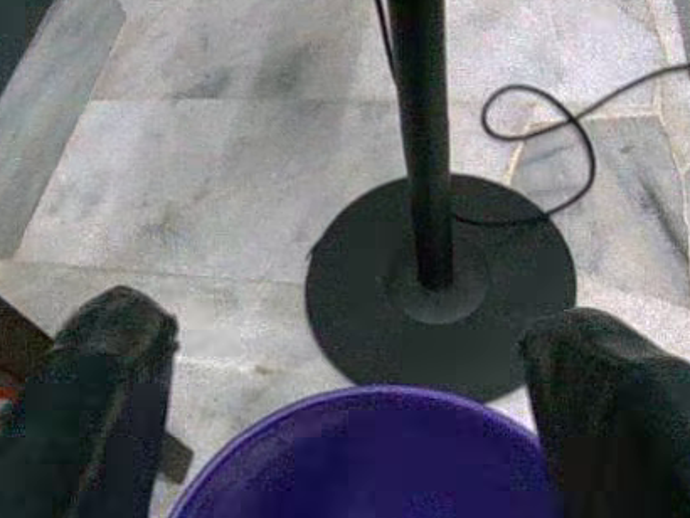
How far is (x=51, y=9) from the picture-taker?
3.712 ft

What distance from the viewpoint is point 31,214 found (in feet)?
2.991

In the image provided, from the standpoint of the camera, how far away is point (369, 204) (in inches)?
32.38

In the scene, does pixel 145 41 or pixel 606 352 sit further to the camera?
pixel 145 41

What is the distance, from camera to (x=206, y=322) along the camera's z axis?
792 mm

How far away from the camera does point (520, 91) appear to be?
894 millimetres

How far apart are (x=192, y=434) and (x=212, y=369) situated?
76mm

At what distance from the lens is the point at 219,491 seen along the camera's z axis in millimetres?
406

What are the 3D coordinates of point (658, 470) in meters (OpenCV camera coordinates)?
(0.030, 0.020, 0.068)

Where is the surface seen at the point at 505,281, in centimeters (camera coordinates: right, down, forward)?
(16.8, 2.5, 74.2)

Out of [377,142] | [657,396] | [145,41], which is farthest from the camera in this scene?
[145,41]

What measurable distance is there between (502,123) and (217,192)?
1.195ft

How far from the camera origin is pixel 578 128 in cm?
85.1

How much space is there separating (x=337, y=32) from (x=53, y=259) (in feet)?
1.648

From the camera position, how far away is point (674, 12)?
91.7cm

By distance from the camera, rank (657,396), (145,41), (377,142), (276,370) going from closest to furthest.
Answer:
1. (657,396)
2. (276,370)
3. (377,142)
4. (145,41)

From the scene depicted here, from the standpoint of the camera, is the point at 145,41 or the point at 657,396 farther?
the point at 145,41

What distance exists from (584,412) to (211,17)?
1.076 meters

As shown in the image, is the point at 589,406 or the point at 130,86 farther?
the point at 130,86

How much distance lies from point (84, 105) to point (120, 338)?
3.335 ft

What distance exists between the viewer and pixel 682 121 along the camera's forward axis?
83.5cm

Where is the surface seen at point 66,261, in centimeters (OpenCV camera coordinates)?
(-35.9, 0.4, 86.8)
